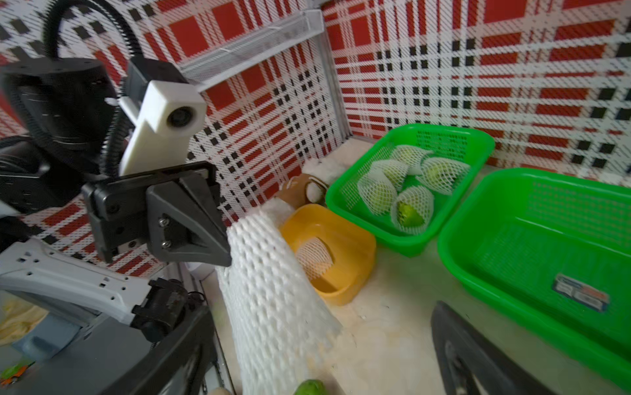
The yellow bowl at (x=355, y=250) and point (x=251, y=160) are 481 mm apart.
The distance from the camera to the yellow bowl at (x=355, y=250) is 515 mm.
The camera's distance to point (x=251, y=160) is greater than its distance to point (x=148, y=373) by 722 mm.
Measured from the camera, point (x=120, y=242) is 179 mm away.
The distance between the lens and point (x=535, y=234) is 411 mm.
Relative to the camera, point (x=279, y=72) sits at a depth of 742 mm.
